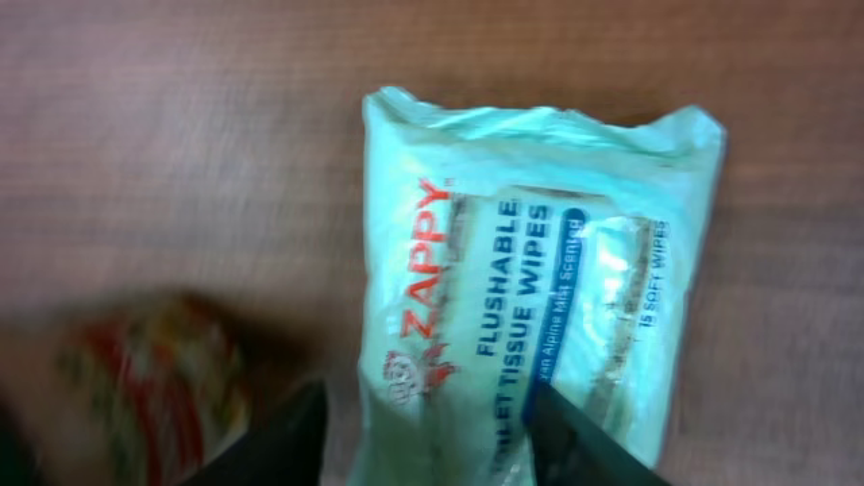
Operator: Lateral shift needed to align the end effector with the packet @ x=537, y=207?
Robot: 20mm right
